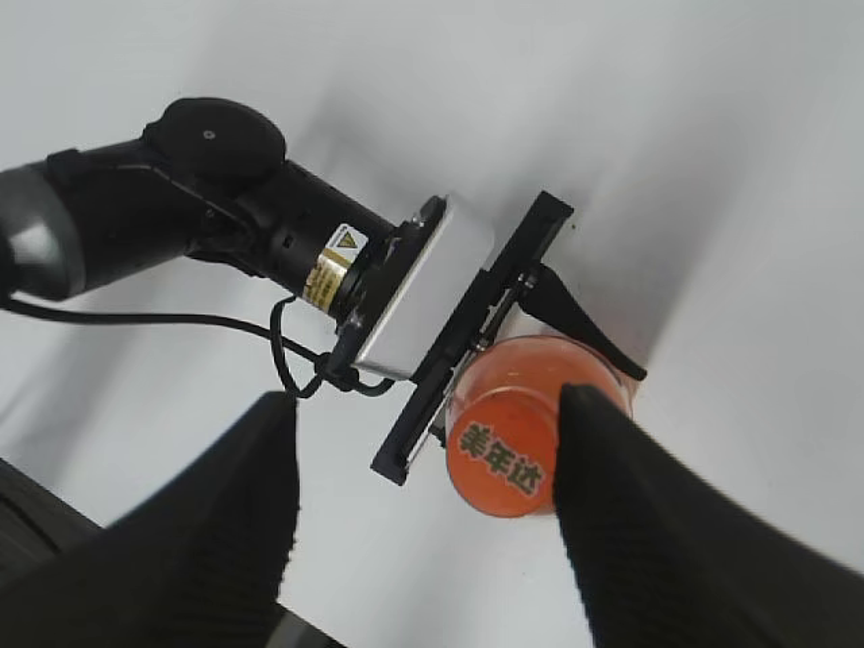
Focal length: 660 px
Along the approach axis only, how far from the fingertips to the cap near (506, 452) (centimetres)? 6.1
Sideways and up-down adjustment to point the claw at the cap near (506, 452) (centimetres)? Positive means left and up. [-2.4, -5.0]
